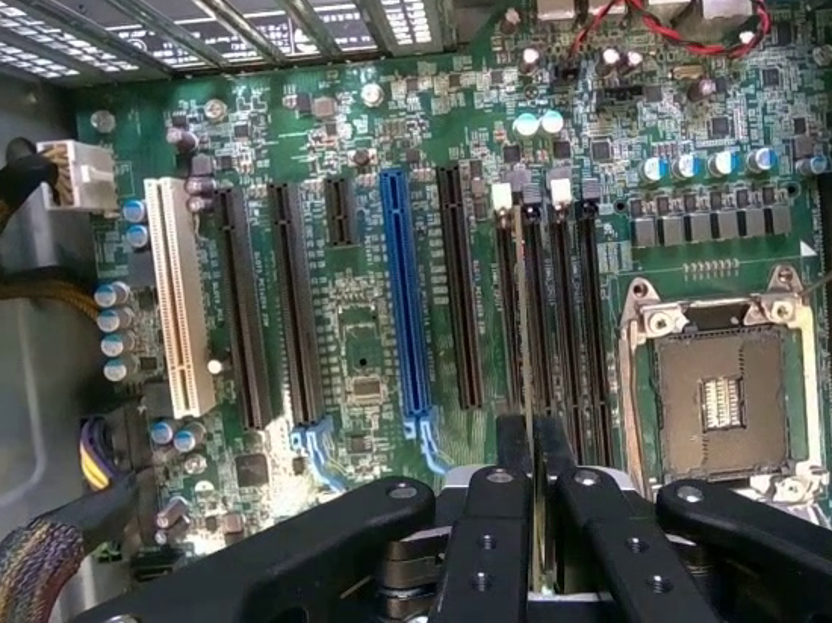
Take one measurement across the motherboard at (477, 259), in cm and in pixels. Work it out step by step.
True span ~ 27.9 cm
Endpoints: (100, 279), (824, 241)
Span in the image = sqrt((824 - 100)**2 + (279 - 241)**2) = 725 px
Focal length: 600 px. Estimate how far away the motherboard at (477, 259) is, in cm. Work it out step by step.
Depth = focal length * true span / span in the image = 600 * 27.9 / 725 = 23.1 cm
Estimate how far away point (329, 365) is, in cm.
23.0
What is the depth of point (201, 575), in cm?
7.8
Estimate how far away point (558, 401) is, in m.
0.228
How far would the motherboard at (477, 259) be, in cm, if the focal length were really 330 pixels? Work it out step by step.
Depth = focal length * true span / span in the image = 330 * 27.9 / 725 = 12.7 cm
